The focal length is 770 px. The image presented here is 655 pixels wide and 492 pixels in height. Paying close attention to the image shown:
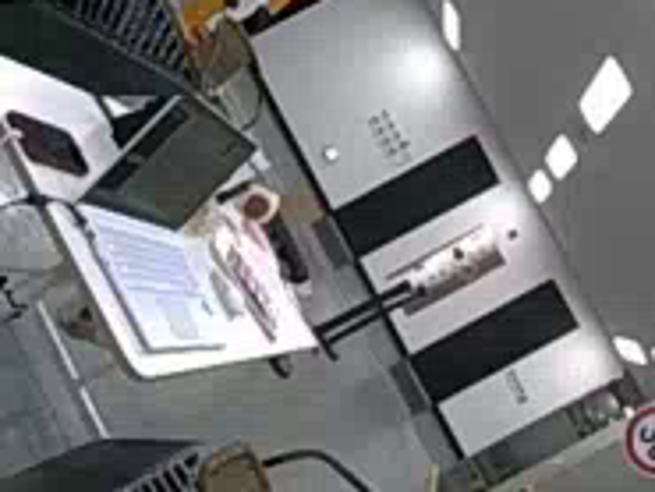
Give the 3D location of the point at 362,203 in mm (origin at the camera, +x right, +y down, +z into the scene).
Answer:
(420, -465, 8554)

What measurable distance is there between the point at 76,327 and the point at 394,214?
710.0cm

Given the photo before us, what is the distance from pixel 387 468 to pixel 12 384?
14.285 feet

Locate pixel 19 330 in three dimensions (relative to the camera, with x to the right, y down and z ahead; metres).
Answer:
(-0.831, 0.237, 2.293)

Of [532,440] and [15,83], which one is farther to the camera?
[532,440]

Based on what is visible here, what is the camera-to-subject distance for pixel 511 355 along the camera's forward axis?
28.461 feet

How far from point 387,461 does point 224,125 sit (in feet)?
17.27

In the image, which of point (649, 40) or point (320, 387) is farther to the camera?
point (320, 387)

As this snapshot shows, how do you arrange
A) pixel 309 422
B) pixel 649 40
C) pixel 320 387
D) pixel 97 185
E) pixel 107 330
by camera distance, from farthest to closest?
pixel 320 387
pixel 309 422
pixel 649 40
pixel 97 185
pixel 107 330

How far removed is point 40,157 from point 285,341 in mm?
874

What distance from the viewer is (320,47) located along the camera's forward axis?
8.37 metres

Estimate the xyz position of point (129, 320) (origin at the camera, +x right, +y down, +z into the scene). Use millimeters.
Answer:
(-272, 106, 1150)

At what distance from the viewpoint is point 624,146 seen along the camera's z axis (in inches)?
206.40

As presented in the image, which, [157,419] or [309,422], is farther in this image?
[309,422]

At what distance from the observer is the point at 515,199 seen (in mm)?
8326

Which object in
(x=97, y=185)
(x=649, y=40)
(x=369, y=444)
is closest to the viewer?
(x=97, y=185)

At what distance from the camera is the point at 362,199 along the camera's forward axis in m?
8.55

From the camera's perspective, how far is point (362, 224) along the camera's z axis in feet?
28.18

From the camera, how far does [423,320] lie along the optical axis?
8763mm

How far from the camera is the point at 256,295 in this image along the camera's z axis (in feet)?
5.97

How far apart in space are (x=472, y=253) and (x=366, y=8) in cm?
287.1

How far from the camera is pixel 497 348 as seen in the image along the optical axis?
8.69 meters

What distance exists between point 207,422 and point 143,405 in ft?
1.67
